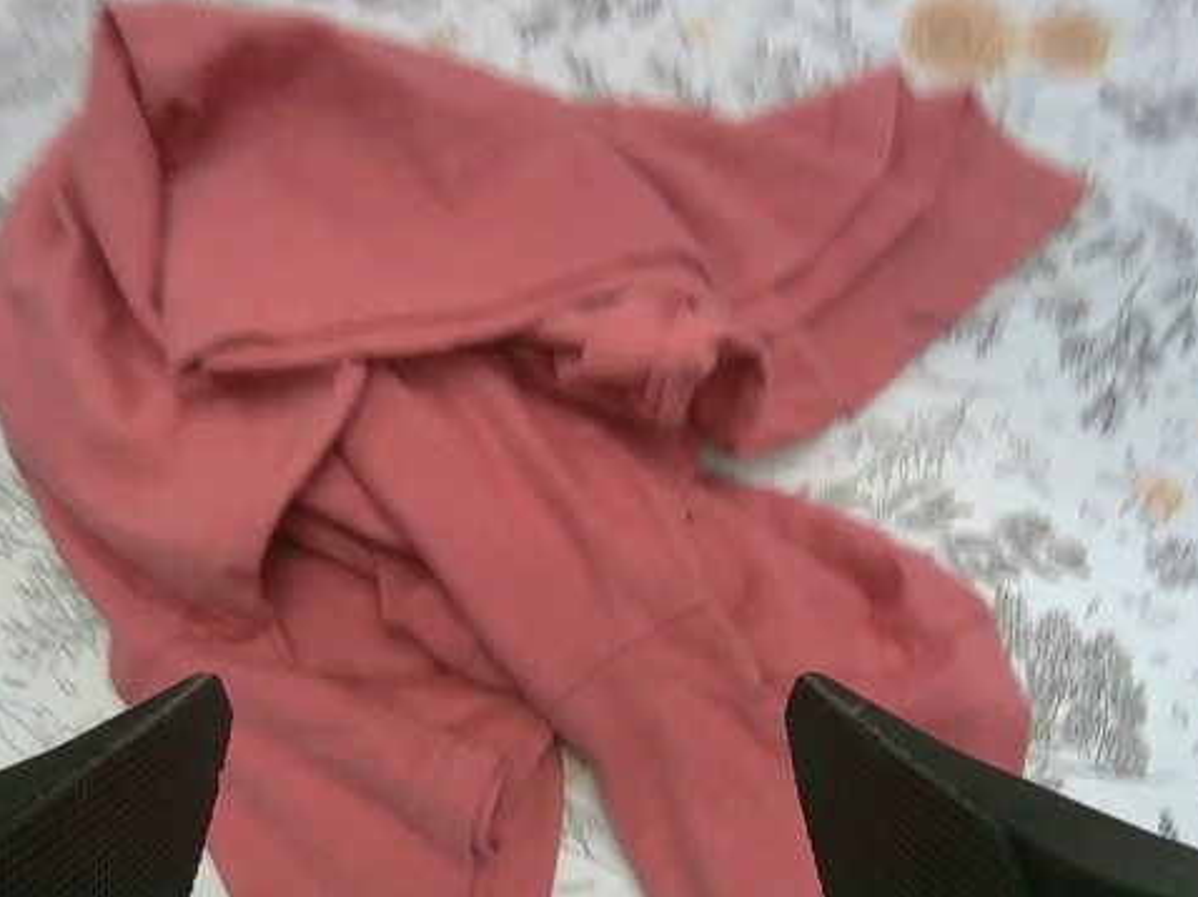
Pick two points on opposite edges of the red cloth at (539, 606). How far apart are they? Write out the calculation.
Physical size ≈ 29.9 cm
Edges: (69, 561), (999, 651)
Apparent size = √((999 − 69)² + (651 − 561)²) = 934 px
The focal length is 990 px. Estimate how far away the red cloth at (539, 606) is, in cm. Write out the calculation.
Depth = focal length × physical size ÷ apparent size = 990 × 29.9 ÷ 934 = 31.7 cm
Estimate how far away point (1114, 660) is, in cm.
31.5
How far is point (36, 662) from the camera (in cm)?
33.4
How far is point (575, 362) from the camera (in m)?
0.29
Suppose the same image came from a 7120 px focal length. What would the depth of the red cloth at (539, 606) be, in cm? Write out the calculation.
Depth = focal length × physical size ÷ apparent size = 7120 × 29.9 ÷ 934 = 227.9 cm
